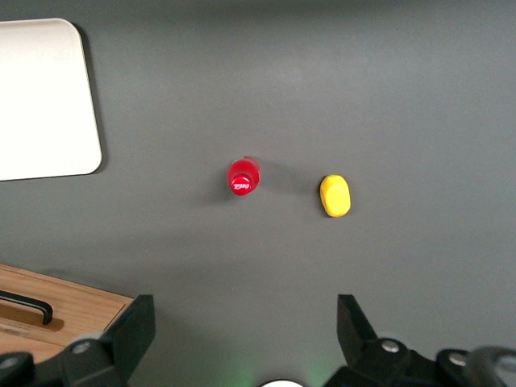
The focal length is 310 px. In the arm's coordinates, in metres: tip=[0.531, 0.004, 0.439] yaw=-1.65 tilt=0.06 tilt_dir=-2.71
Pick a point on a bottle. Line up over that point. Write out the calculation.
Bottle: at (243, 176)
Going straight down, the gripper lands at: (250, 179)
Error right in the image ≈ -0.008 m
Error up in the image ≈ 0.027 m
Image right, in the arm's axes = (cos(yaw), sin(yaw)) = (cos(-1.65), sin(-1.65)) = (-0.079, -0.997)
Image up, in the arm's axes = (-sin(yaw), cos(yaw)) = (0.997, -0.079)
Move = error right × image right + error up × image up = -0.008 × (-0.079, -0.997) + 0.027 × (0.997, -0.079) = (0.028, 0.006) m
New position = tip + move = (0.531, 0.004) + (0.028, 0.006) = (0.559, 0.010) m
Distance to move = √(0.028² + 0.006²) = 0.029 m
Lined up before the move (within 0.02 m)? 0.029 ≥ 0.02, so no
